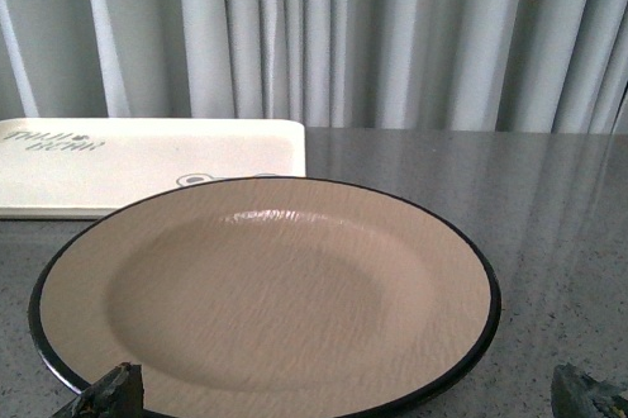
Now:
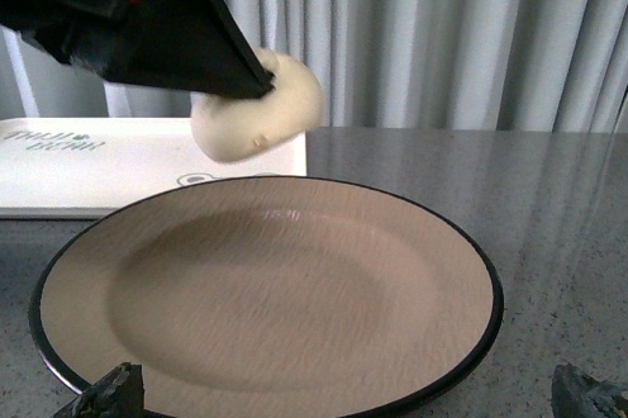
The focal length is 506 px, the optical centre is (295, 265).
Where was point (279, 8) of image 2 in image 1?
[278, 9]
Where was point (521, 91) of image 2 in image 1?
[519, 92]
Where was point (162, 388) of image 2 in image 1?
[161, 387]
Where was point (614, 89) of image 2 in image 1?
[613, 90]
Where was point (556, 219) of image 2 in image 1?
[554, 220]
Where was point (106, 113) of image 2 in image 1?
[106, 113]
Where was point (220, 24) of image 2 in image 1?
moved
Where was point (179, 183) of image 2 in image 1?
[178, 183]
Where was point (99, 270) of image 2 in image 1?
[98, 270]
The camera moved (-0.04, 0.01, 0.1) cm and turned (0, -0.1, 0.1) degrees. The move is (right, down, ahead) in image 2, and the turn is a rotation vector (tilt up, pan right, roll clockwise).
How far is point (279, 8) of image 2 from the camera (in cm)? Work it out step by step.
Same point in image 1: (278, 9)
Lens distortion: small
With the camera's turn undone = (278, 9) rotated by (0, 0.1, -0.1) degrees = (278, 9)
Disparity in x = 278 - 279 = -1 px, too small to triangulate
Estimated depth ≈ 57.6 cm
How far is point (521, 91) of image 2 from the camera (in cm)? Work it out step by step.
Same point in image 1: (519, 92)
Lens distortion: small
With the camera's turn undone = (519, 92) rotated by (0, 0.1, -0.1) degrees = (520, 91)
Disparity in x = 520 - 521 = -1 px, too small to triangulate
Estimated depth ≈ 64.1 cm
